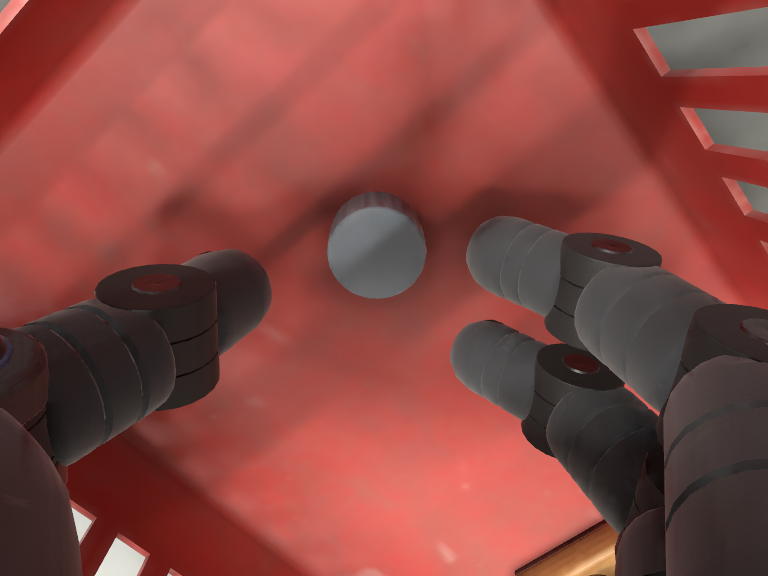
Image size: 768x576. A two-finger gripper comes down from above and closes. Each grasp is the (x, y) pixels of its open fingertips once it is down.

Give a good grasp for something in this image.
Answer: [[297, 241], [455, 236]]

